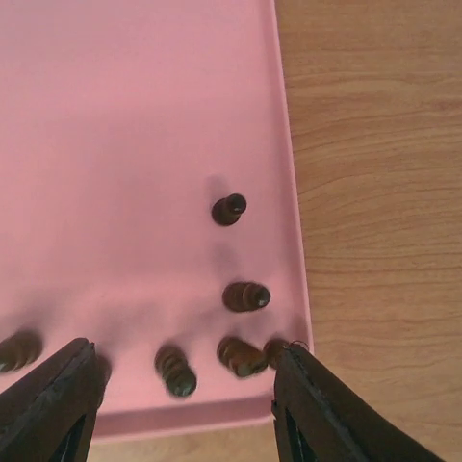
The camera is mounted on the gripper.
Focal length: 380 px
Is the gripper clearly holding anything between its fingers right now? No, the space between its two dark fingers shows nothing clearly gripped.
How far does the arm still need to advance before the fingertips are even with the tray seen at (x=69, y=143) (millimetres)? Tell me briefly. 137 millimetres more.
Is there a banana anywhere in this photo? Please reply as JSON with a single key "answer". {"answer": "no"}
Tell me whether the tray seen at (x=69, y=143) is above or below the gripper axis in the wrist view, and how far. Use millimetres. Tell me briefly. I'd say 24 millimetres up.
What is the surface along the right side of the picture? It is a brown surface with a wood-grain pattern.
